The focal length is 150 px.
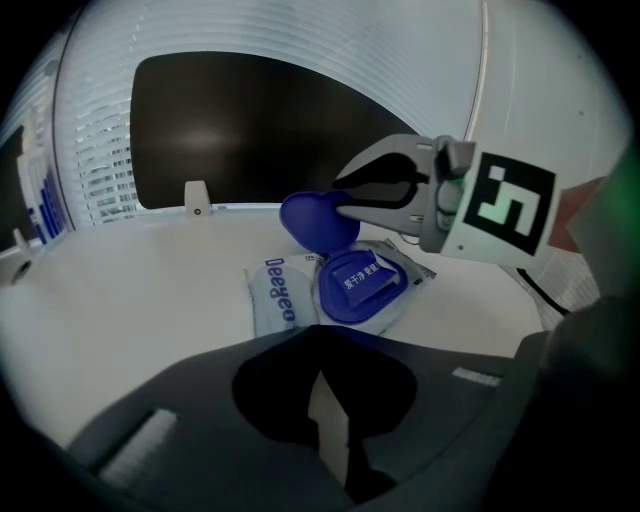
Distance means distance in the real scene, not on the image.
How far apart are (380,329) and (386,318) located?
1.2 cm

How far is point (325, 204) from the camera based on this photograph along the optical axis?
0.572 feet

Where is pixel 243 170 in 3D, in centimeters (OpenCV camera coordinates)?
(-12.5, -13.6, 21.1)

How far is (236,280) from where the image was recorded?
0.457 ft

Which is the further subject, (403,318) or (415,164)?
(403,318)

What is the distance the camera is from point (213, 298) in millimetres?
118

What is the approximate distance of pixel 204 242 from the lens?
16.8 cm

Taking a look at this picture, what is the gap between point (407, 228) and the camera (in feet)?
0.430

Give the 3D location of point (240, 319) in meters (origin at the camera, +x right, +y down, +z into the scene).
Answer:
(-0.066, 0.054, 0.110)

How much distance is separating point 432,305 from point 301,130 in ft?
1.073

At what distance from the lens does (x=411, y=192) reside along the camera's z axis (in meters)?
0.127

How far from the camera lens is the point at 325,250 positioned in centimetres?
17.2

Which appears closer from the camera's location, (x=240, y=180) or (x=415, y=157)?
(x=415, y=157)

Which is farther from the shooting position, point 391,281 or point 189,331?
point 391,281

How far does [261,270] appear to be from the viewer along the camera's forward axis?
0.126 m

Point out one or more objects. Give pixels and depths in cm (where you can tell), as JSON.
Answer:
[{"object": "white bench", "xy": [130, 290]}, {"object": "pale soft wet wipes pack", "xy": [272, 300], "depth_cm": 11.1}]

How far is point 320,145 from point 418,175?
0.640 feet

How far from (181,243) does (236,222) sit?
0.087 metres
